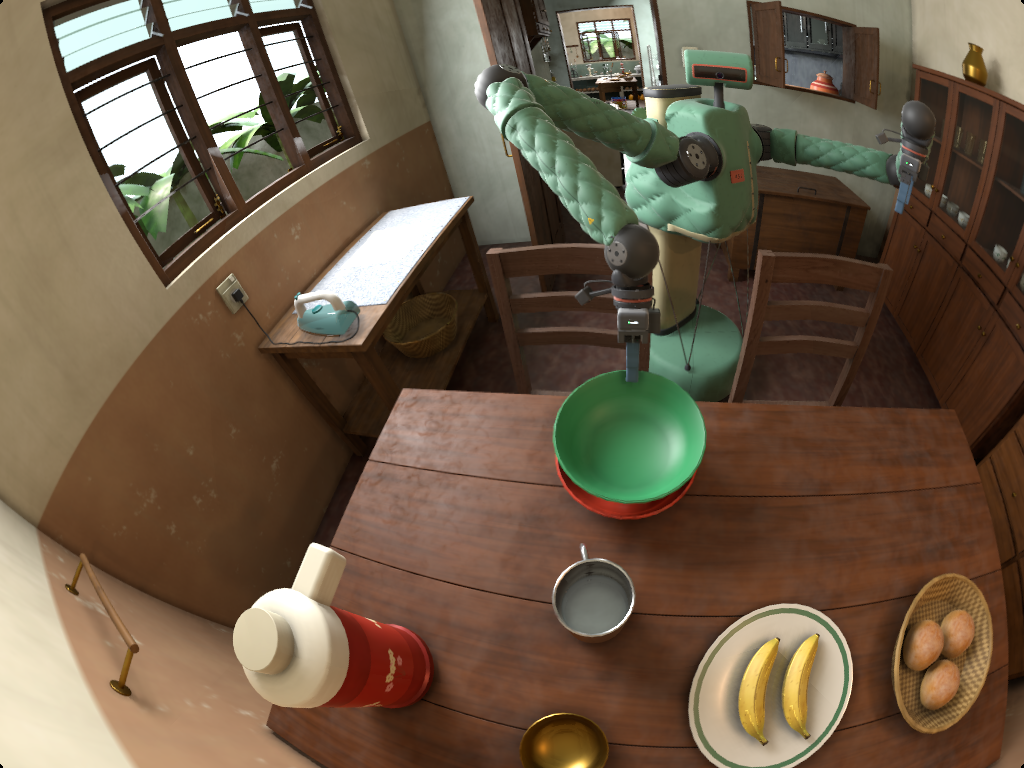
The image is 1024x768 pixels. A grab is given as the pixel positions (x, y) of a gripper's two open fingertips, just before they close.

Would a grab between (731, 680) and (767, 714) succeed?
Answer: Yes

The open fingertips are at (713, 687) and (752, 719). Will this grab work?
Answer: No

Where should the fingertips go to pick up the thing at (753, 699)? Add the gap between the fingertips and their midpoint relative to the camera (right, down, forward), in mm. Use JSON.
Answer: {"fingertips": [[724, 701], [774, 673]], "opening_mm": 88, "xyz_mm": [343, 437, 353]}

